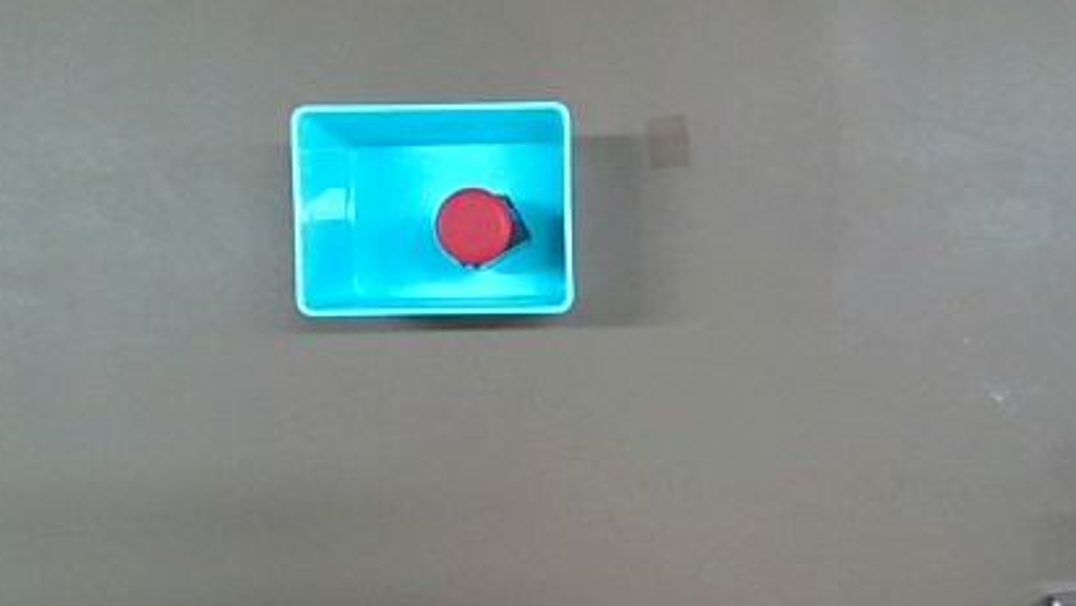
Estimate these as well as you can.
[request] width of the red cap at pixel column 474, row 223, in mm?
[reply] 38
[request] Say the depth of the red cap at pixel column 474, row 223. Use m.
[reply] 0.514
